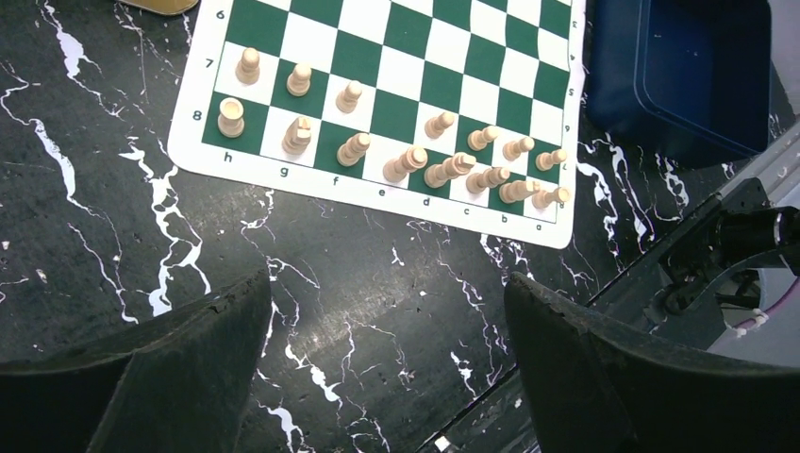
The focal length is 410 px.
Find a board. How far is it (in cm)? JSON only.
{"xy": [478, 58], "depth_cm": 35.2}
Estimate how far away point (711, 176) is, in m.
0.46
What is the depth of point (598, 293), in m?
0.38
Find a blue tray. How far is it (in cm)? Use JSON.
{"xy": [678, 87], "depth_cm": 45.1}
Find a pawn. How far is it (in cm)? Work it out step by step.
Pixel: (481, 137)
Edge pixels: (470, 146), (495, 126)
Size in the image = sqrt((495 - 470)**2 + (146 - 126)**2) = 32 px
True size ~ 2.6 cm
Distance from the camera = focal length * true size / size in the image = 410 * 2.6 / 32 = 33.3 cm
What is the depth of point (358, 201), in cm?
30.2
